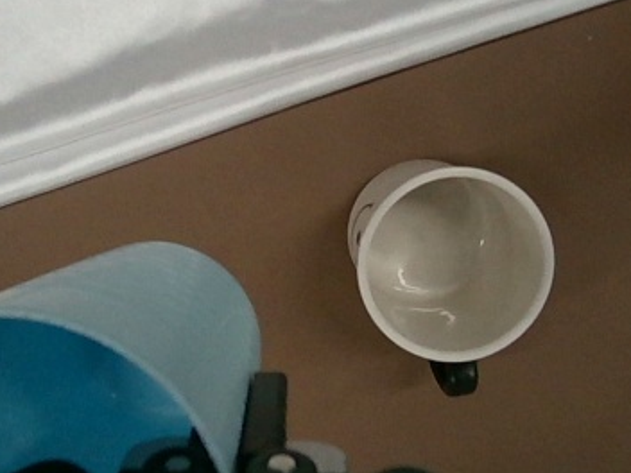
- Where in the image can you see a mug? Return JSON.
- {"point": [454, 264]}
